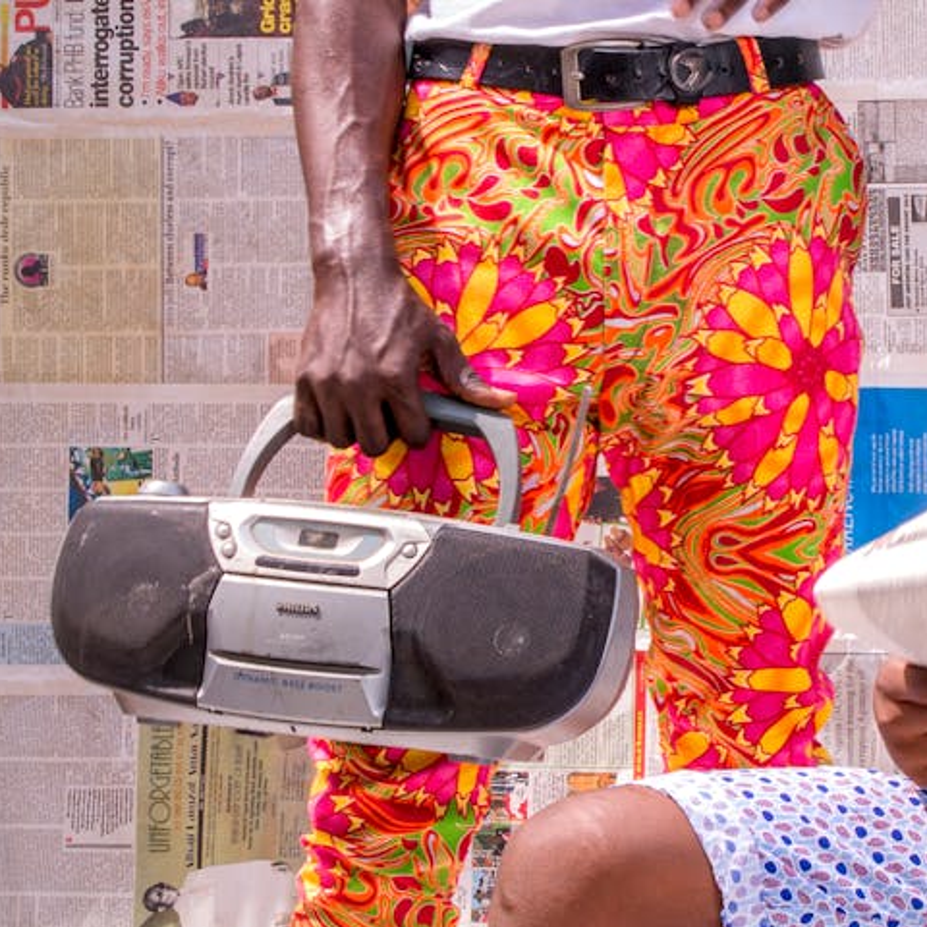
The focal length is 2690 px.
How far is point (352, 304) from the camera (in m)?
1.82
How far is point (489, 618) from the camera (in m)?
1.74
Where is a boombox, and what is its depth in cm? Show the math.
Location: (344, 613)
Opposite edges: (51, 586), (632, 642)
Apparent span = sqrt((632 - 51)**2 + (642 - 586)**2) = 584 px
True span ~ 38.2 cm
Depth = focal length * true span / apparent span = 2690 * 38.2 / 584 = 176.0 cm
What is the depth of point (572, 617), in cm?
175.0
